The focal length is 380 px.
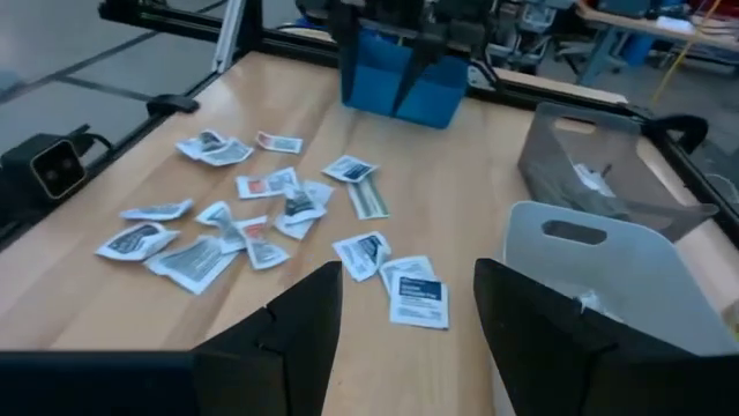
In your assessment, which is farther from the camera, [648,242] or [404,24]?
[404,24]

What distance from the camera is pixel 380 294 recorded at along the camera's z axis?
323 mm

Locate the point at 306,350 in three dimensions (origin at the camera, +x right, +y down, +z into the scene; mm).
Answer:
(-13, 27, 71)

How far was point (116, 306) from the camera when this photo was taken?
27.7 cm

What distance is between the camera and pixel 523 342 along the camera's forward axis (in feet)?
0.26

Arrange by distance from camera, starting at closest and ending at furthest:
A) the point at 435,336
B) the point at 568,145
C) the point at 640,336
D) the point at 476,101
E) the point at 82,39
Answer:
the point at 640,336 < the point at 435,336 < the point at 568,145 < the point at 476,101 < the point at 82,39

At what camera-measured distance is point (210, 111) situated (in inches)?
19.61

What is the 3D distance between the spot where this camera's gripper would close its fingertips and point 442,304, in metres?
0.23

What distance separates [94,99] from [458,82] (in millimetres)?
1973

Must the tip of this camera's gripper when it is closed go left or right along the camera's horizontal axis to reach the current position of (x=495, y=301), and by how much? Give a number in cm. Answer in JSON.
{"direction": "right", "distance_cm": 1.9}

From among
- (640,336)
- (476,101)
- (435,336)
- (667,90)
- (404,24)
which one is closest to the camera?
(640,336)

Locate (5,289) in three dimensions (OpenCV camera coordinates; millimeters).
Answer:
(-271, 60, 275)

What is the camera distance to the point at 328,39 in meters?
0.72

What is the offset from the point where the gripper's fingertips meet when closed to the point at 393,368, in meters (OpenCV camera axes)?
(0.004, 0.099, 0.166)

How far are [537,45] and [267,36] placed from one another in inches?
67.40

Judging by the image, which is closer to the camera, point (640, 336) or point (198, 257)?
point (640, 336)

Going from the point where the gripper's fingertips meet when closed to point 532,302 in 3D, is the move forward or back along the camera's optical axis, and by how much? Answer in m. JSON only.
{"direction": "back", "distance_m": 0.033}

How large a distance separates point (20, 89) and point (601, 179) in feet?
7.95

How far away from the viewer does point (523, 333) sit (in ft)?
0.26

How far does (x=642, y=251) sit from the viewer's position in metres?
0.32

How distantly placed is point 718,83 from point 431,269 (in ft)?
14.92

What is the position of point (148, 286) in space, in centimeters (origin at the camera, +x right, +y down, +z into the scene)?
(-17.7, 6.2, 29.4)

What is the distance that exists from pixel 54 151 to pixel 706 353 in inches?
20.82

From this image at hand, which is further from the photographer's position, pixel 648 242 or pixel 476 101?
pixel 476 101

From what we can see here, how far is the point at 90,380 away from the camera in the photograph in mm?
36

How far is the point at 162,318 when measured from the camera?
27.6 centimetres
